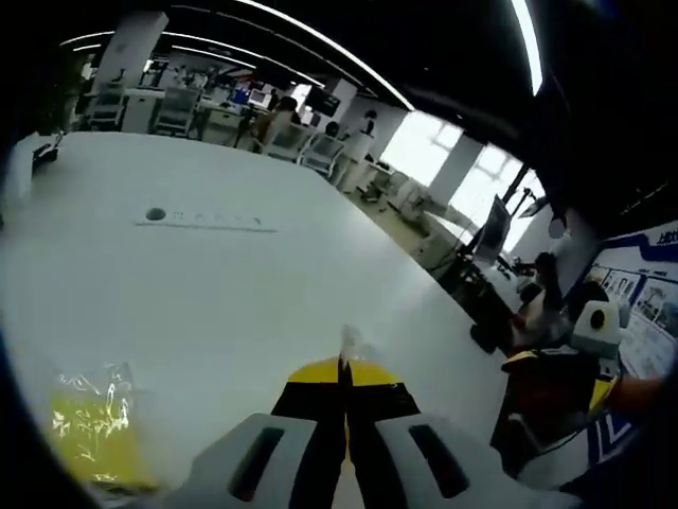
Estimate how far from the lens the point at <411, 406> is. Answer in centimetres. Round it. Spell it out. six centimetres
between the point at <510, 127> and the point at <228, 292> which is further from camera the point at <510, 127>
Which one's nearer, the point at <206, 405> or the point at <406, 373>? the point at <206, 405>
